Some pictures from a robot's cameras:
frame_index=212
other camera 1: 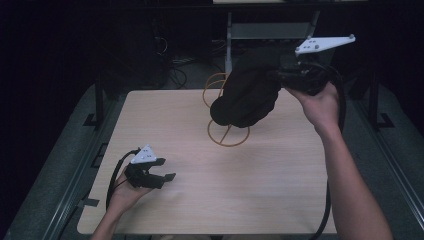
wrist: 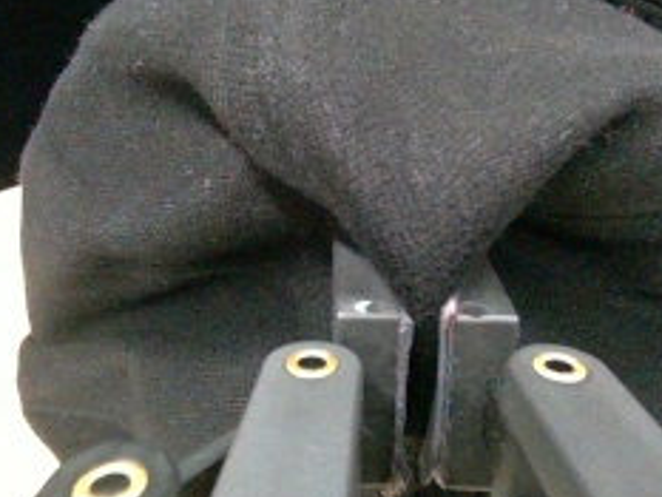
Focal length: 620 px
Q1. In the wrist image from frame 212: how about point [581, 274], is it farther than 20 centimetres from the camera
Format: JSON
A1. {"answer": false}

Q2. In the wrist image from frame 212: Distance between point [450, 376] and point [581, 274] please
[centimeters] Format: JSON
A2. {"answer_cm": 4.8}

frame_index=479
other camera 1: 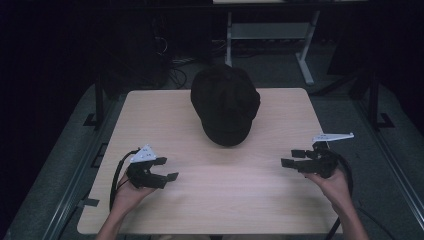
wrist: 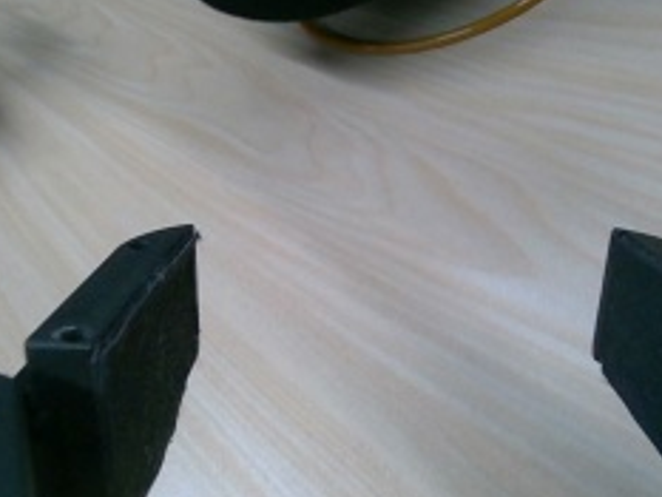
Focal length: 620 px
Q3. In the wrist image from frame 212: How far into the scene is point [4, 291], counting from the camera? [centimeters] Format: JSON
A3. {"answer_cm": 53.2}

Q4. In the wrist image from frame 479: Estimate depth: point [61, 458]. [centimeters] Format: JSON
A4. {"answer_cm": 7.0}

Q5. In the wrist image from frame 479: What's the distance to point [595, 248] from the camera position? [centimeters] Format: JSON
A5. {"answer_cm": 19.2}

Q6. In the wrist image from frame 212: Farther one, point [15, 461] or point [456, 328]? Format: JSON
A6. {"answer": "point [15, 461]"}

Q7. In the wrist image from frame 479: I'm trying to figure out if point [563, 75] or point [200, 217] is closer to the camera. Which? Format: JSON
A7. {"answer": "point [563, 75]"}

